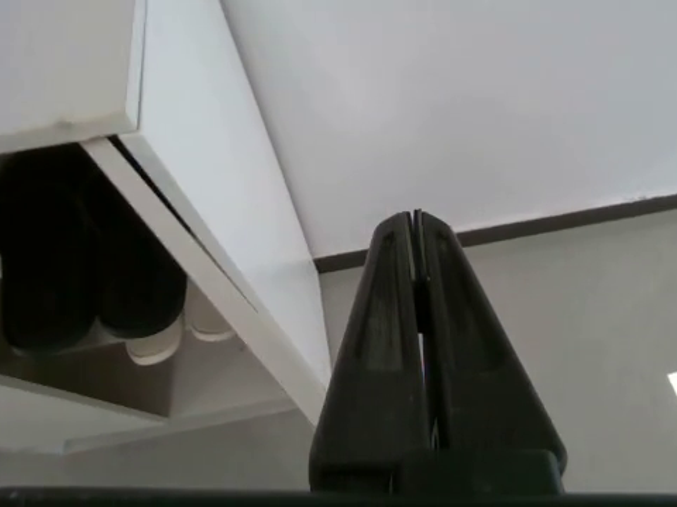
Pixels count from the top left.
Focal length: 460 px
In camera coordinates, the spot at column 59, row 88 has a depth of 24 cm.
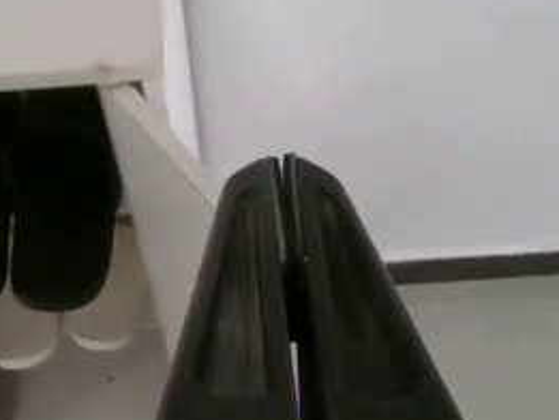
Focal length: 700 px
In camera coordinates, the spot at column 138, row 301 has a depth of 72 cm.
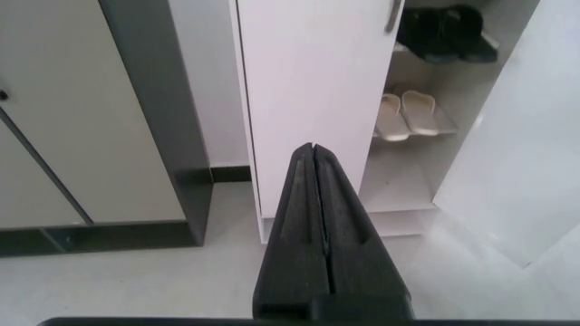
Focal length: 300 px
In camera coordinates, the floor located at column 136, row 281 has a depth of 73 cm.
